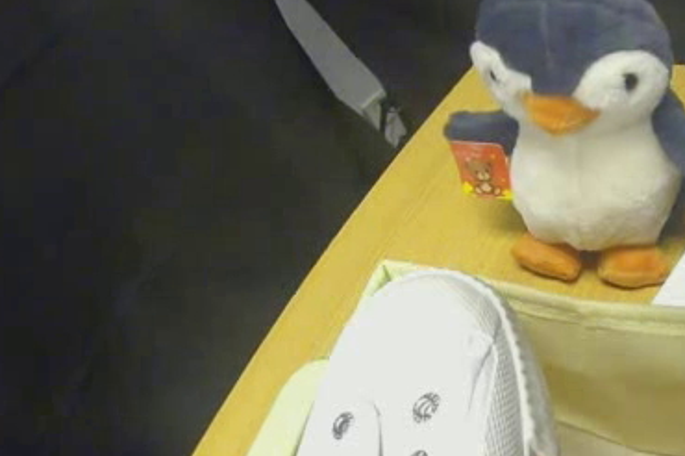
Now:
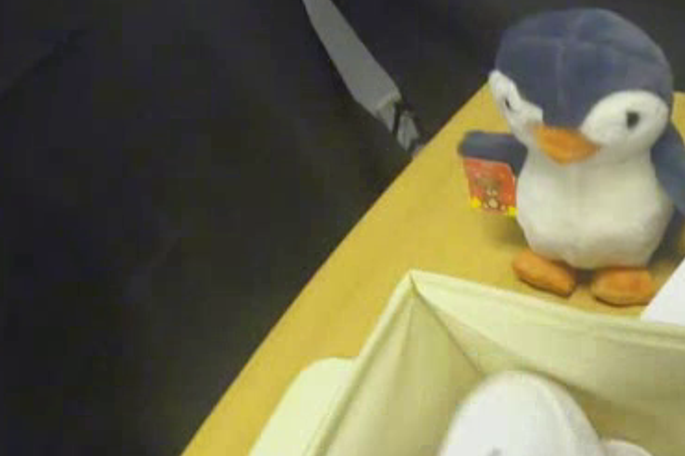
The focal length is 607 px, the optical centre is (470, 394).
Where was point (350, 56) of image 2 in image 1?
[329, 54]
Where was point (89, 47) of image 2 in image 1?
[57, 59]
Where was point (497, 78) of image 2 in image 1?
[479, 50]
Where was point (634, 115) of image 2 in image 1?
[631, 77]
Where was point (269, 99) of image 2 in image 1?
[247, 101]
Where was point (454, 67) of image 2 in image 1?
[437, 56]
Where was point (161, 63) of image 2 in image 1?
[133, 71]
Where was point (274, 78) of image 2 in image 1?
[251, 80]
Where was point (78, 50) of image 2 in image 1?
[46, 64]
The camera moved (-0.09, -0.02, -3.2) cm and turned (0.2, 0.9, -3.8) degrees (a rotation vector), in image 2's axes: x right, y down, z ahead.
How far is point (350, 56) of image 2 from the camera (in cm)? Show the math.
Same point in image 1: (329, 54)
Lens distortion: too large to triangulate
Depth ~ 82.0 cm
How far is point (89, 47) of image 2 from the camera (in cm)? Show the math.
Same point in image 1: (57, 59)
Lens distortion: too large to triangulate
Depth ~ 51.3 cm
